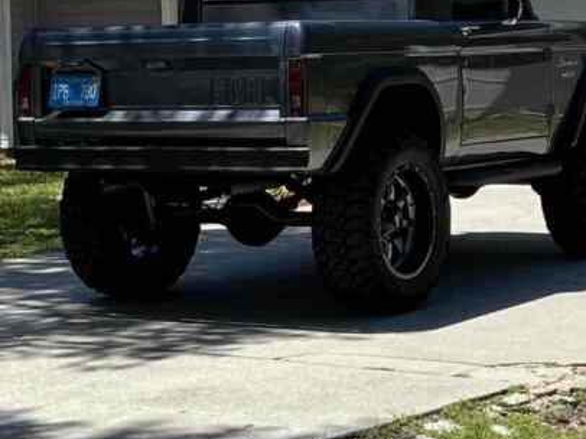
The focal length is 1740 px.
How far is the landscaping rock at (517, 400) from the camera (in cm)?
690.0
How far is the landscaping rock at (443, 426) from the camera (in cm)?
644.1
